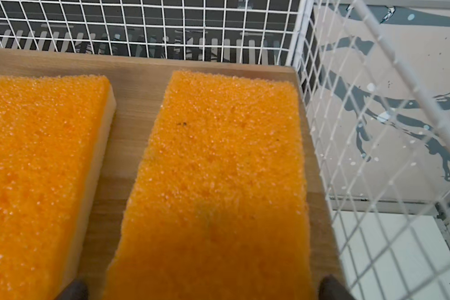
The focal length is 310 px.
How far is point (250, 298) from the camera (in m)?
0.093
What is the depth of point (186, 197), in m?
0.115
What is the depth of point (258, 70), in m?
0.206
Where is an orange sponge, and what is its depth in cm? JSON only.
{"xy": [208, 287], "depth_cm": 9.5}
